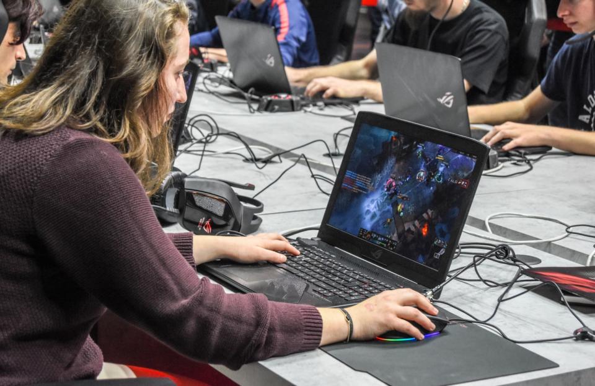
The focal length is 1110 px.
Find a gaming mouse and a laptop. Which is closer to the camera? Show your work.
Gaming mouse: at (426, 333), depth: about 168.9 cm
Laptop: at (378, 219), depth: about 196.1 cm
Comparison: 168.9 < 196.1
Closer to the camera: gaming mouse
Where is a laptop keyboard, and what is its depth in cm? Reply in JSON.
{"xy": [331, 275], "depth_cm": 188.7}
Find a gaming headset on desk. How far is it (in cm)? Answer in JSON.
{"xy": [206, 205], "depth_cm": 211.5}
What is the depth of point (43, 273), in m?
1.55
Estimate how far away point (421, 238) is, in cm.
187.6
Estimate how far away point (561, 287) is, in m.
1.86
